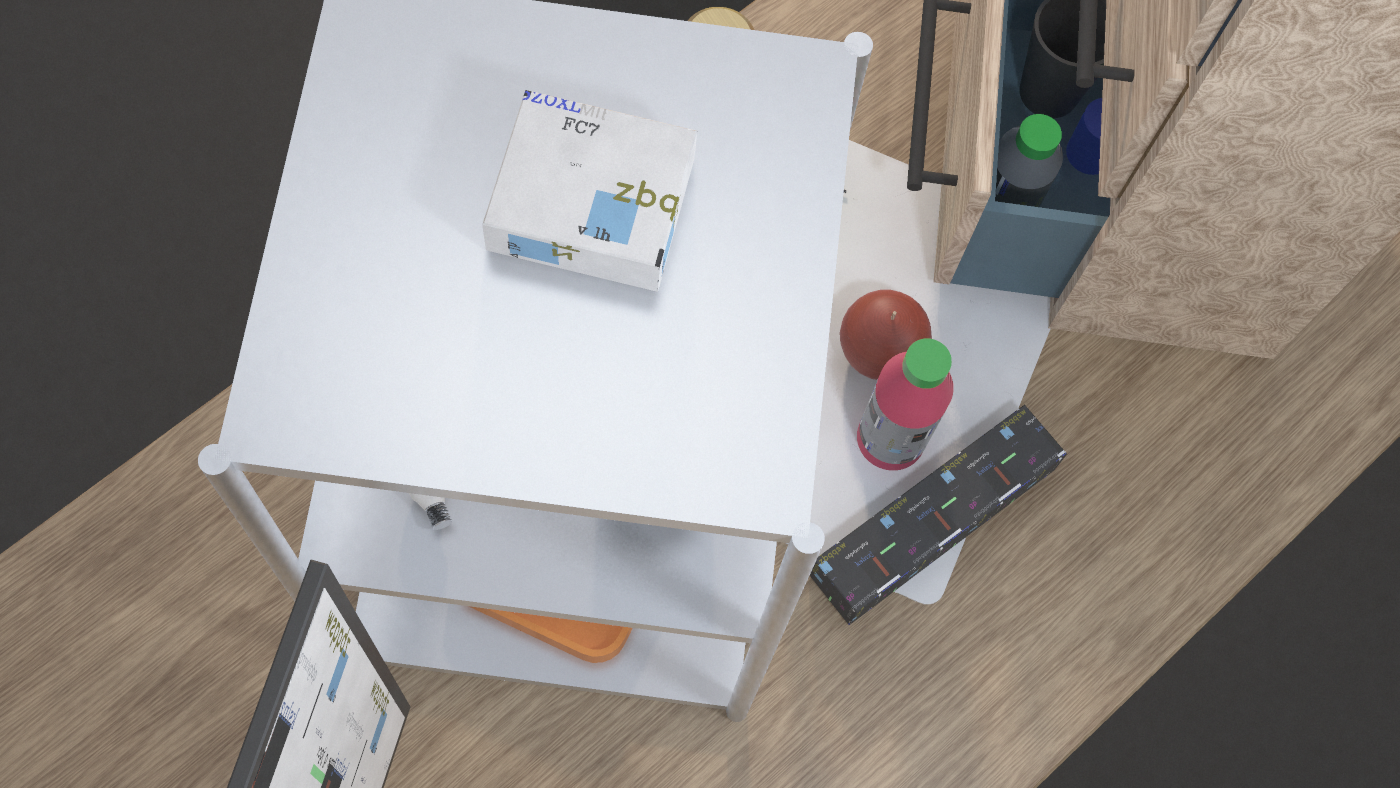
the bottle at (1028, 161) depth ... 121 cm
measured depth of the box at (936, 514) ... 117 cm
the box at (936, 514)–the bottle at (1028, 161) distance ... 26 cm
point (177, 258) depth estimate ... 228 cm
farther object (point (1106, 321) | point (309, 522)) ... Point (1106, 321)
